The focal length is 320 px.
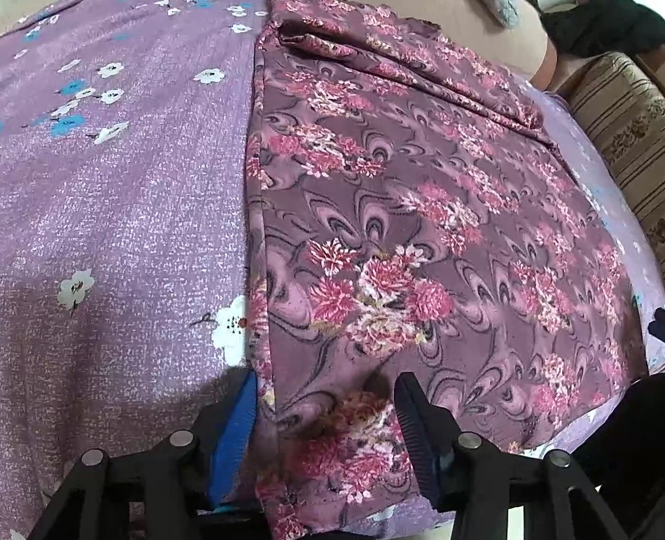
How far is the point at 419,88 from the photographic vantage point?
29.3cm

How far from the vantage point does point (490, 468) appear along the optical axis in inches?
2.36

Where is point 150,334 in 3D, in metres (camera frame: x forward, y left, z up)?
(0.113, 0.073, -0.025)

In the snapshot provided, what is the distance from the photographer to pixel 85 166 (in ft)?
0.436

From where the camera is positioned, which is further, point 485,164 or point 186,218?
point 485,164

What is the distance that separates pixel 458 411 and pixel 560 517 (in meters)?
0.101

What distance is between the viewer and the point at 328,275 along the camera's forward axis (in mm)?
146

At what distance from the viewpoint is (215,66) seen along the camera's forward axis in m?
0.209

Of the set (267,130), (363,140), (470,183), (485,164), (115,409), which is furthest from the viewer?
(485,164)

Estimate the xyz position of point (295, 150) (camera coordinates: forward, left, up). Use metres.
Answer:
(0.185, 0.022, 0.073)

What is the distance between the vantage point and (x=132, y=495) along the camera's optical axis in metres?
0.055

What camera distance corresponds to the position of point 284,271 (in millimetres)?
140

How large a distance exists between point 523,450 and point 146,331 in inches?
8.37

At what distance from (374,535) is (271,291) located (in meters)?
0.136

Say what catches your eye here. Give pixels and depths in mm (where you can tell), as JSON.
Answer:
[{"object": "maroon floral garment", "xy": [413, 237], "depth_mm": 176}, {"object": "lilac flowered bedsheet", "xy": [75, 195], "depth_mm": 124}, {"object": "striped sofa cushion", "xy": [657, 164]}, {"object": "dark cloth", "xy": [611, 24]}]

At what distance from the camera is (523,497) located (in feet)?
0.187

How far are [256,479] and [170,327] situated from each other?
0.226 feet

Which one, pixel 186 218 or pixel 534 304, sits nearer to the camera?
pixel 186 218
